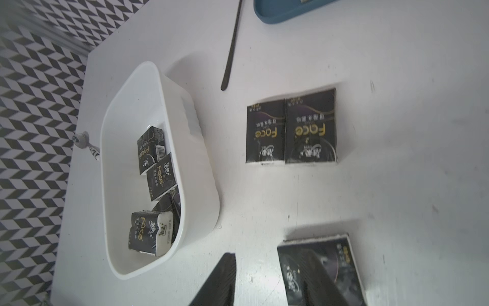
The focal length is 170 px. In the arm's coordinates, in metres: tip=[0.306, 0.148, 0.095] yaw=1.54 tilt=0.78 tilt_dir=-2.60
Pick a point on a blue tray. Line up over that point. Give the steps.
Blue tray: at (272, 11)
Spot straight below the gripper: (297, 227)
Error right in the picture ≈ -0.019 m
Error up in the picture ≈ 0.235 m
Picture right, in the arm's axes = (cos(yaw), sin(yaw)) = (cos(1.54), sin(1.54)) = (0.031, 1.000)
Picture up, in the arm's axes = (-sin(yaw), cos(yaw)) = (-1.000, 0.031)
Move = error right × picture right + error up × picture up = -0.019 × (0.031, 1.000) + 0.235 × (-1.000, 0.031) = (-0.236, -0.012) m
Goal = tip + move = (0.306, 0.148) + (-0.236, -0.012) = (0.070, 0.136) m
Distance to move = √((-0.236)² + (-0.012)²) = 0.236 m
Lined up before moving (within 0.02 m)? 0.236 ≥ 0.02, so no
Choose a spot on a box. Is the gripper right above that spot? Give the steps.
Box: at (151, 153)
Spot straight below the gripper: (297, 227)
Error right in the picture ≈ -0.221 m
Error up in the picture ≈ 0.085 m
Picture right, in the arm's axes = (cos(yaw), sin(yaw)) = (cos(1.54), sin(1.54)) = (0.031, 1.000)
Picture up, in the arm's axes = (-sin(yaw), cos(yaw)) = (-1.000, 0.031)
Move = error right × picture right + error up × picture up = -0.221 × (0.031, 1.000) + 0.085 × (-1.000, 0.031) = (-0.092, -0.218) m
Goal = tip + move = (0.306, 0.148) + (-0.092, -0.218) = (0.214, -0.070) m
Distance to move = √((-0.092)² + (-0.218)²) = 0.237 m
Lined up (within 0.02 m)? 0.237 ≥ 0.02, so no
